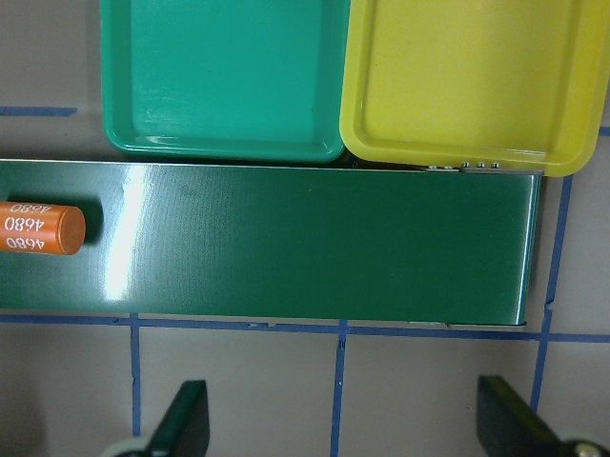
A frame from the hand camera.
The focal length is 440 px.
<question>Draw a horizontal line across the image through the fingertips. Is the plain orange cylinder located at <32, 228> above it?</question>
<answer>yes</answer>
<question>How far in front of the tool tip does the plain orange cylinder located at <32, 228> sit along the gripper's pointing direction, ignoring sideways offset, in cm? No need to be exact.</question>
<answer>24</answer>
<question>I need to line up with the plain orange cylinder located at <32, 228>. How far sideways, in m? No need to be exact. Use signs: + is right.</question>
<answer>-0.26</answer>
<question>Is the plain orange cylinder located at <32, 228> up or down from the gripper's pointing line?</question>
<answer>up</answer>
